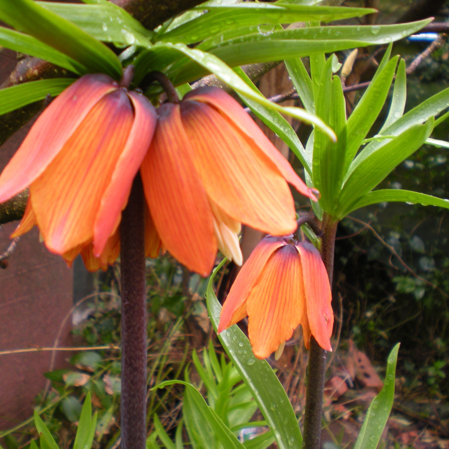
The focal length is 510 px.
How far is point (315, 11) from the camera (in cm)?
17.2
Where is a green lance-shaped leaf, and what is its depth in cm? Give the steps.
Location: (265, 49)
Edges: (137, 67), (427, 22)
Size in pixels = sqrt((427 - 137)**2 + (67 - 22)**2) = 293 px
Real size ~ 10.1 cm
Distance from the camera = focal length * real size / size in pixels = 510 * 10.1 / 293 = 17.6 cm
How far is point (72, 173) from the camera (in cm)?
15.7
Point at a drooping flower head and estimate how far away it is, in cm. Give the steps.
Location: (214, 178)
Edges: (191, 91), (237, 263)
Size in pixels = sqrt((237 - 191)**2 + (263 - 91)**2) = 178 px
Real size ~ 5.7 cm
Distance from the camera = focal length * real size / size in pixels = 510 * 5.7 / 178 = 16.3 cm
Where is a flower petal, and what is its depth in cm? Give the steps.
Location: (178, 194)
Edges: (158, 109), (200, 274)
Size in pixels = sqrt((200 - 158)**2 + (274 - 109)**2) = 170 px
Real size ~ 5.3 cm
Distance from the camera = focal length * real size / size in pixels = 510 * 5.3 / 170 = 15.9 cm
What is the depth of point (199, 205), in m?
0.159
